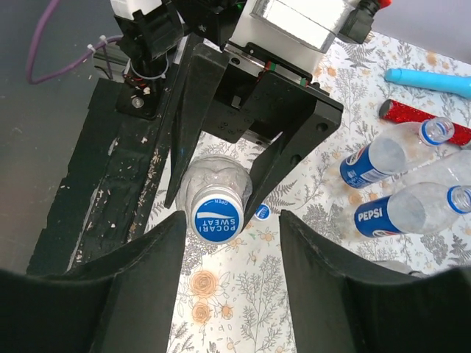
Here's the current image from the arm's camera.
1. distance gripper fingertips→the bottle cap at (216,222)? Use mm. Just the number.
15
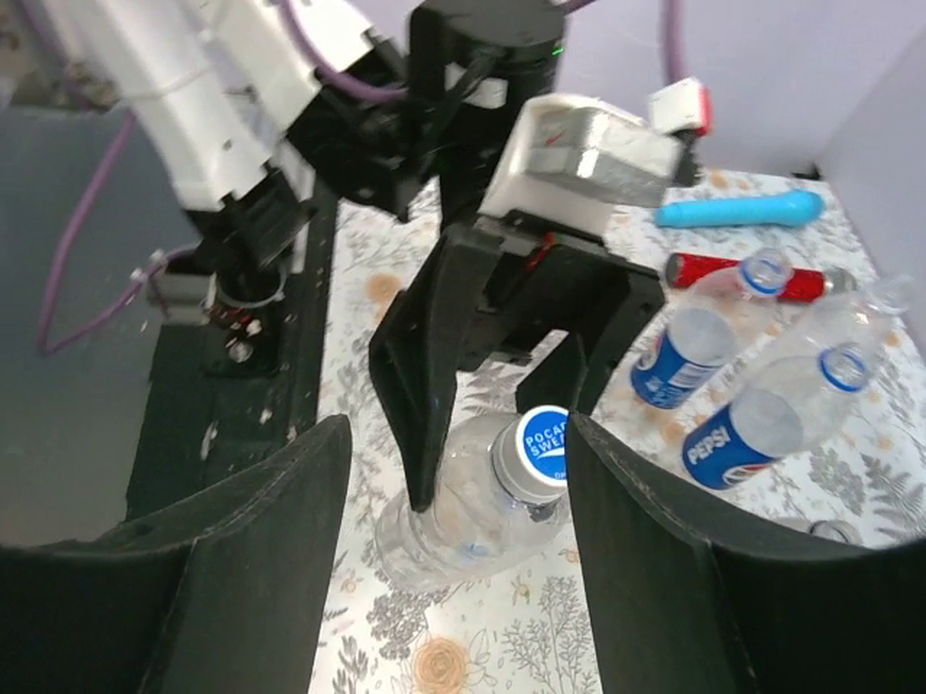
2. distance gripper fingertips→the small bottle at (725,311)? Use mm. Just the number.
319
